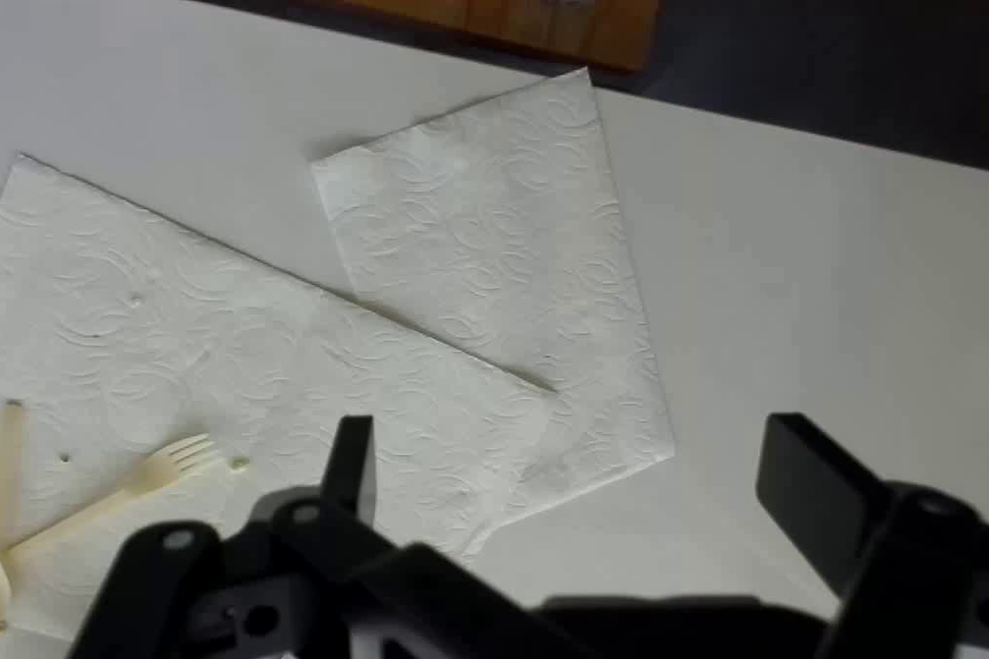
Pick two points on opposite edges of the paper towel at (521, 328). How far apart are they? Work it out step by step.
Physical size ≈ 27.5 cm
Endpoints: (447, 115), (578, 492)
Size in pixels = √((578 - 447)² + (492 - 115)²) = 399 px
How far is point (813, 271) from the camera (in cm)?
51.3
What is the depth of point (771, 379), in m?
0.530
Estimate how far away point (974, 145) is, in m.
1.454
